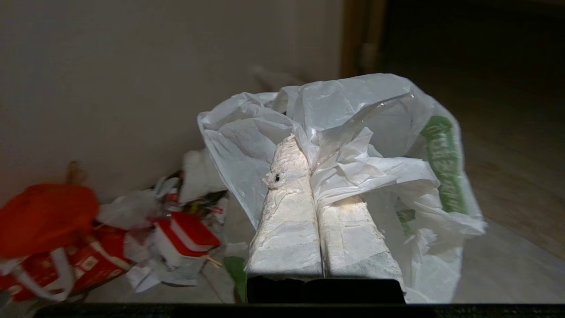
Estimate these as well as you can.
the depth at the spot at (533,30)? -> Its depth is about 162.5 cm.
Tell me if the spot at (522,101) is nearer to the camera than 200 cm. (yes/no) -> yes
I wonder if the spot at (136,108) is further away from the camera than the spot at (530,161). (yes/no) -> no
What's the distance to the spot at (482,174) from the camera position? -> 101.6 cm, roughly.
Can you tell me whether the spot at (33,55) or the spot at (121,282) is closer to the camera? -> The spot at (33,55) is nearer.
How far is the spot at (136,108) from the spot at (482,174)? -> 115.5 cm or so.
